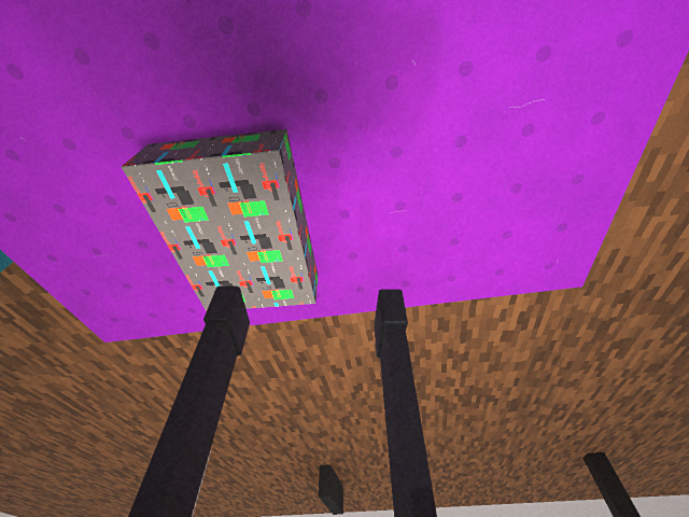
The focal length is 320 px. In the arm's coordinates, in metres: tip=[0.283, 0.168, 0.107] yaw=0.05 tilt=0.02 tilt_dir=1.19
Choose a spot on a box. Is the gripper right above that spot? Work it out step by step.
Box: pixel (230, 214)
Where the gripper would land: (328, 123)
Offset right in the image ≈ -0.081 m
Offset up in the image ≈ -0.062 m
Image right, in the arm's axes = (cos(yaw), sin(yaw)) = (cos(0.05), sin(0.05)) = (0.999, 0.050)
Image up, in the arm's axes = (-sin(yaw), cos(yaw)) = (-0.050, 0.999)
Move = offset right × image right + offset up × image up = -0.081 × (0.999, 0.050) + (-0.062) × (-0.050, 0.999) = (-0.078, -0.066) m
Goal = tip + move = (0.283, 0.168) + (-0.078, -0.066) = (0.205, 0.102) m
Distance to move = √((-0.078)² + (-0.066)²) = 0.102 m
Lined up (within 0.02 m)? 0.102 ≥ 0.02, so no
